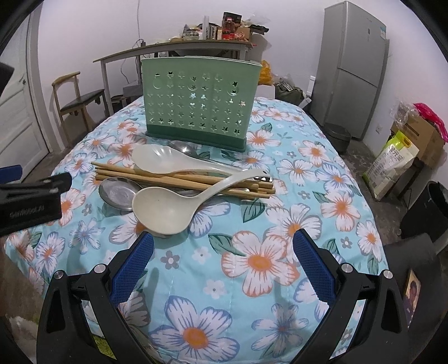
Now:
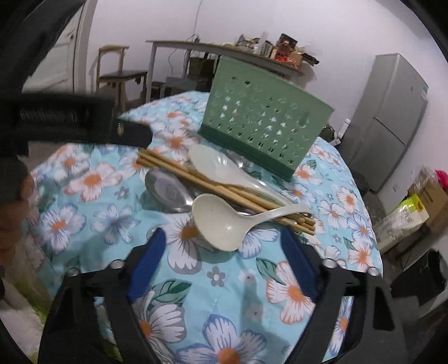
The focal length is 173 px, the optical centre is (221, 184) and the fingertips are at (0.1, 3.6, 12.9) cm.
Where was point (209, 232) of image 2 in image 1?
[152, 221]
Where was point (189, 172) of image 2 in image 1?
[136, 173]
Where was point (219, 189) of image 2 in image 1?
[164, 179]
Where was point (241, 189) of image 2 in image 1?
[186, 173]
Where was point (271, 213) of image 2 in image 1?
[216, 187]
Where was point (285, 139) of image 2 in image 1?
[223, 112]
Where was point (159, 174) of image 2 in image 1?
[109, 183]
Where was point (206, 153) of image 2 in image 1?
[151, 151]
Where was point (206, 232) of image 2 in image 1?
[148, 222]
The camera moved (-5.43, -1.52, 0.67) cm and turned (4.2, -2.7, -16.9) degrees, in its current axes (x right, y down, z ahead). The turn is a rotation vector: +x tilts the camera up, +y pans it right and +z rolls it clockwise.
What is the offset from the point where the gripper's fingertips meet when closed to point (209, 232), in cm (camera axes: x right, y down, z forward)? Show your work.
In image 1: (152, 221)
Lens distortion: too large to triangulate
Estimated depth ≈ 13.9 cm
Right of the camera = (x - centre x) * depth / focal length = (209 - 221) * 13.9 / 173 = -1.0 cm
Down from the camera = (y - centre y) * depth / focal length = (232 - 184) * 13.9 / 173 = 3.9 cm
From the fingertips = (right, down, depth) - fingertips = (-1.0, 3.9, 13.9) - (0.1, 3.6, 12.9) = (-1.1, 0.3, 1.0) cm
Is that point where the fingertips would close? maybe
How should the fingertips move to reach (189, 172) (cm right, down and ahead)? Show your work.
In image 1: (136, 173)
Lens distortion: too large to triangulate
Estimated depth ≈ 19.8 cm
Right of the camera ≈ -3.8 cm
Down from the camera ≈ -1.5 cm
From the fingertips = (right, down, depth) - fingertips = (-3.8, -1.5, 19.8) - (0.1, 3.6, 12.9) = (-3.9, -5.1, 6.9) cm
Is that point where the fingertips would close? no
